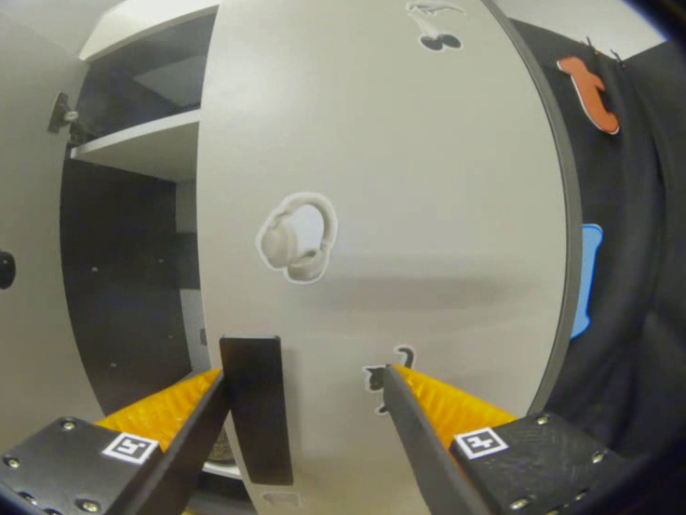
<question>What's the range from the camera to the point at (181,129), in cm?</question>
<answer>I'd estimate 22.9 cm.</answer>
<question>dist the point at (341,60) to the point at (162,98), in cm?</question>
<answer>That's roughly 42.0 cm.</answer>
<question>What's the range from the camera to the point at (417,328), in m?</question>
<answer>Around 0.179 m.</answer>
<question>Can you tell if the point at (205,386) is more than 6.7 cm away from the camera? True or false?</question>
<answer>true</answer>
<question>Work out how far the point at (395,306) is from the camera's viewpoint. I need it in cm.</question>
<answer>Somewhere near 17.8 cm.</answer>
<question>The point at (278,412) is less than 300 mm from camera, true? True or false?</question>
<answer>true</answer>
